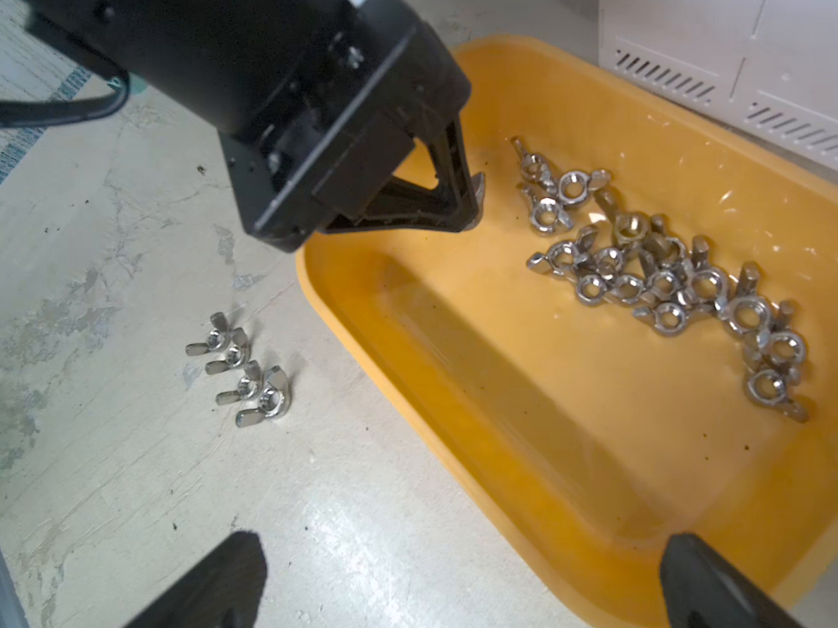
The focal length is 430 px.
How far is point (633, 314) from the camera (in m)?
0.224
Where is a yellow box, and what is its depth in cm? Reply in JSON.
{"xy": [593, 426], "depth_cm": 21.5}
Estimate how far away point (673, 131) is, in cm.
18.4
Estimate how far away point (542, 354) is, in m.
0.233
